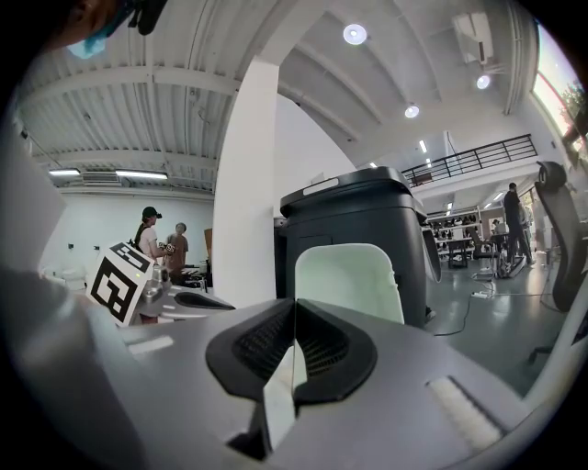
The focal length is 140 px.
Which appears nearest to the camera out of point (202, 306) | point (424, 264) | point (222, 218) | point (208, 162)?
point (202, 306)

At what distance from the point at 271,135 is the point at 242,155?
0.741 ft

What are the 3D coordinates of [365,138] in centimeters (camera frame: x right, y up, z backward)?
(270.9, 369.8, -456.4)

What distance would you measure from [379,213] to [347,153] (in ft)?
19.569

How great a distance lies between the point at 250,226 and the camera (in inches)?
20.57

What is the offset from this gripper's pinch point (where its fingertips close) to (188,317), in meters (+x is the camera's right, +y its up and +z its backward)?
(-0.121, -0.049, -0.018)

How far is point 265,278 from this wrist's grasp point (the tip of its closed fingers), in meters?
0.461

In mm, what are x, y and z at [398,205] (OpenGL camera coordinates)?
(296, 77, -349)

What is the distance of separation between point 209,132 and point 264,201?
6.976 ft

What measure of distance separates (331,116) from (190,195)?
4949 millimetres

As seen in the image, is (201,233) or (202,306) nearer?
(202,306)

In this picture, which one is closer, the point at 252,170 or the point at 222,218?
the point at 222,218

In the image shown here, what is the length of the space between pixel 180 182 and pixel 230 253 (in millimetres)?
3486

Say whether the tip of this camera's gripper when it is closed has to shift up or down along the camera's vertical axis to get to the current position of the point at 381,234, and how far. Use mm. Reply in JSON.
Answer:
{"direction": "up", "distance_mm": 44}

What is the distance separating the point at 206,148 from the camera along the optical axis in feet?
6.416

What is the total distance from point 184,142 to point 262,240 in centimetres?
259.3

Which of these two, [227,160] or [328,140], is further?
[328,140]

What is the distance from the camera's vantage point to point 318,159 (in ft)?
7.151

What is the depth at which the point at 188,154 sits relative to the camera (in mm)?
1996

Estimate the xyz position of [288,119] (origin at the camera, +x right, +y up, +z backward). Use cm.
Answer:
(-14.0, 181.0, -189.1)

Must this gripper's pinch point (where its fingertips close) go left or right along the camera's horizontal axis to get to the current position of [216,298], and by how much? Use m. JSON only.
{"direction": "left", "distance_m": 0.123}

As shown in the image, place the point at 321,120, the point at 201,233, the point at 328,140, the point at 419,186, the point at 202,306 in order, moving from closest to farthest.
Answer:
the point at 202,306 < the point at 328,140 < the point at 201,233 < the point at 419,186 < the point at 321,120

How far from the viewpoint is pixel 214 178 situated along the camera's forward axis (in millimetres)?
2595

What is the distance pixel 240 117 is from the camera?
534 millimetres

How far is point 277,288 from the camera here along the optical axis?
594mm

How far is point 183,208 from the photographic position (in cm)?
278.7

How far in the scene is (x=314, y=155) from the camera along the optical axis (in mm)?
2136
